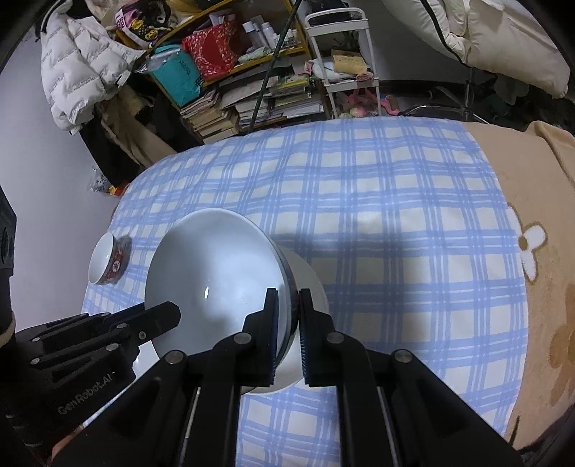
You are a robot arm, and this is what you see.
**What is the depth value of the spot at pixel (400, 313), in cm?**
It's roughly 18.2 cm from the lens.

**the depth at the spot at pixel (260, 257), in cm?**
The spot at pixel (260, 257) sits about 14.8 cm away.

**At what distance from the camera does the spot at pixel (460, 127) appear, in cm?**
About 25.4 cm.

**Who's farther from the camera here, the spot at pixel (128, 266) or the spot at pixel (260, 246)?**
The more distant is the spot at pixel (128, 266).

